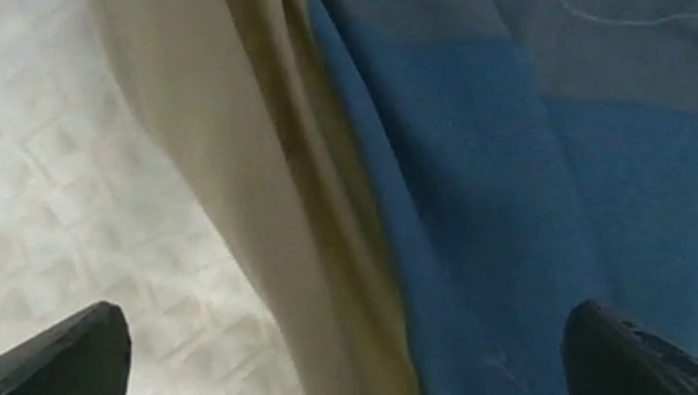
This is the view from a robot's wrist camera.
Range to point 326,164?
6.7 inches

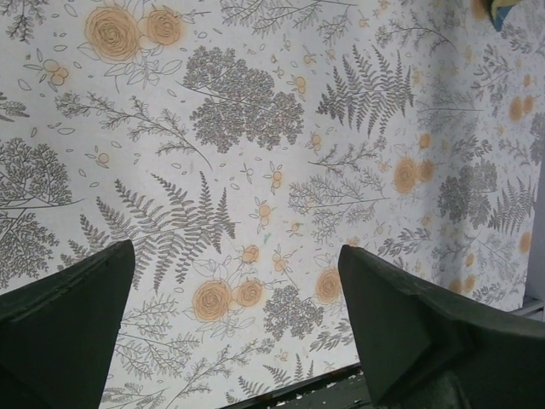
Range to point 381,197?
17.9 inches

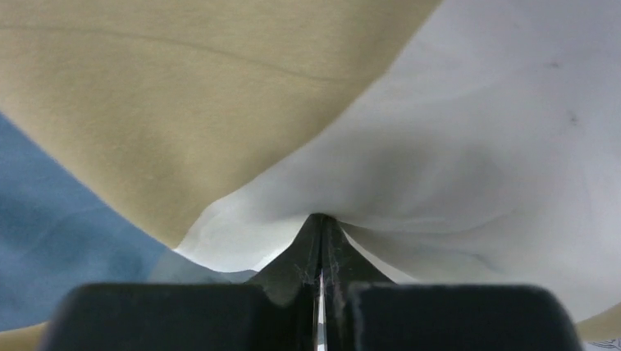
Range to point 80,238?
7.3 inches

